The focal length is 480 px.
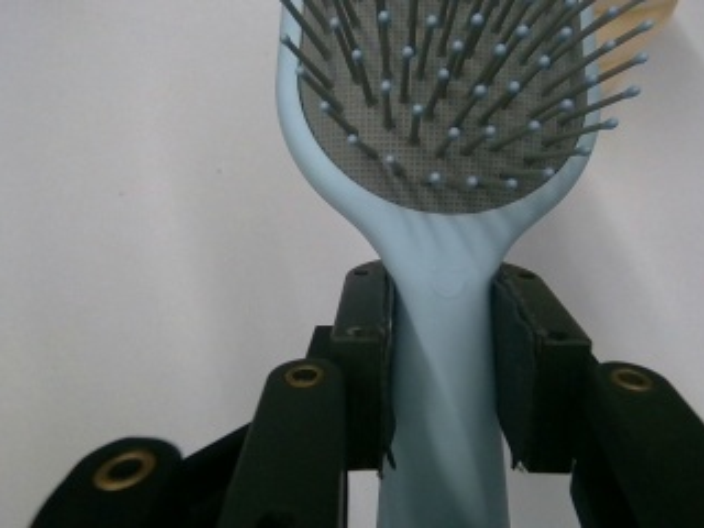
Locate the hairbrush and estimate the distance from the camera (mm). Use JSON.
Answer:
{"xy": [443, 331], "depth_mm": 84}

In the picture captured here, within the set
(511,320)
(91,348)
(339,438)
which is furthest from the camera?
(91,348)

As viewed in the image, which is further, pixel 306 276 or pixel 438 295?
pixel 306 276

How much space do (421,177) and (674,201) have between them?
224 millimetres

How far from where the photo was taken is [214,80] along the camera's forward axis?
258mm

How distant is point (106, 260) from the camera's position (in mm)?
229

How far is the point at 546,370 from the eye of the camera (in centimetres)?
6.8

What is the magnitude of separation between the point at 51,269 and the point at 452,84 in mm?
210

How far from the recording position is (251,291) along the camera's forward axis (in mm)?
226

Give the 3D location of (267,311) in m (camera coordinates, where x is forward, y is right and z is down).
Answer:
(0.223, -0.038, 0.022)

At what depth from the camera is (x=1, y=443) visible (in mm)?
206

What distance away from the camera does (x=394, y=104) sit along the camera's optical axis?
0.287 feet

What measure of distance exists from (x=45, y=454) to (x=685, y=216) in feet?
1.057

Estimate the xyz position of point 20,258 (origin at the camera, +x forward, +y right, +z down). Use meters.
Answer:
(0.229, -0.150, -0.003)

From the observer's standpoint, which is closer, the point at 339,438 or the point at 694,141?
the point at 339,438

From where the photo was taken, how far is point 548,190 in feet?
0.290

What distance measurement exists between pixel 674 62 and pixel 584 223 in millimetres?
127

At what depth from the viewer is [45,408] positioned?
0.691ft
